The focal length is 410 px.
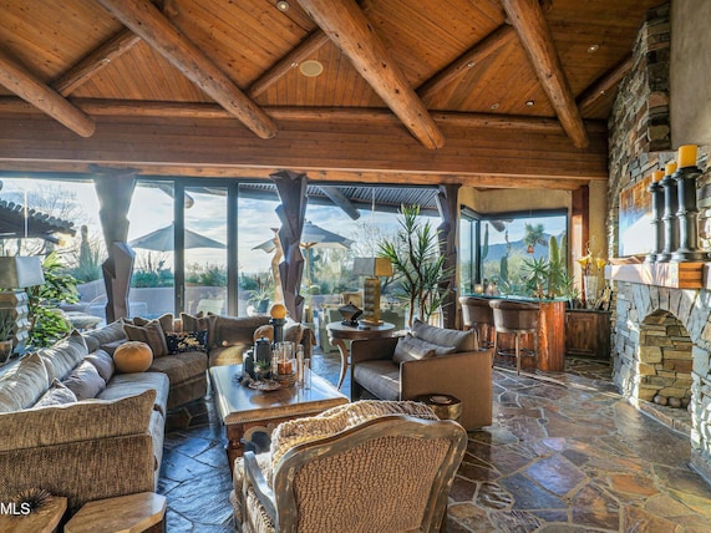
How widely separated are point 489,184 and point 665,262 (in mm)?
3476

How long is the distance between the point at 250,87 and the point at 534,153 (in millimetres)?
4168

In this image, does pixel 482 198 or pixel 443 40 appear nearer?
pixel 443 40

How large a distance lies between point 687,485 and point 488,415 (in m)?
1.34

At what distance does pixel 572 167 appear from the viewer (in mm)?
6260

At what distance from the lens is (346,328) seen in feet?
15.5

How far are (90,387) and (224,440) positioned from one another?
1.15 meters

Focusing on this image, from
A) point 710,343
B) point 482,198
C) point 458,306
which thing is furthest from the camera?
point 482,198

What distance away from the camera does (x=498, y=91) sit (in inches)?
221

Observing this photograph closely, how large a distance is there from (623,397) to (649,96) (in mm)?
3288

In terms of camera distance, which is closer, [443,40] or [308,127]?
[443,40]

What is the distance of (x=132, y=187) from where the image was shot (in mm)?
5610

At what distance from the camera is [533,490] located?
275cm

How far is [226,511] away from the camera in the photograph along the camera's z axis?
8.07ft

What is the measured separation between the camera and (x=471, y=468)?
3015 millimetres

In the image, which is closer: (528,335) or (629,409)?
(629,409)

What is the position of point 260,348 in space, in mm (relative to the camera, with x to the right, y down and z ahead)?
(-739, 633, 3151)

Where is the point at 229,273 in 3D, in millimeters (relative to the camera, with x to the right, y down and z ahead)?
(-1948, 105, 6239)

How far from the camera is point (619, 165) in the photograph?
5.75m

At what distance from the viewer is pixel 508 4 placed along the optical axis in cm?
392

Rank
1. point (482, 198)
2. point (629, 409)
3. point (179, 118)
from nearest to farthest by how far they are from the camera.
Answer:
1. point (629, 409)
2. point (179, 118)
3. point (482, 198)

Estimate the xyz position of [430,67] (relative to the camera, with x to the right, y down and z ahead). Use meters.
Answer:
(0.91, -2.46, 5.11)

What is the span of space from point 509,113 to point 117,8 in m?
5.04
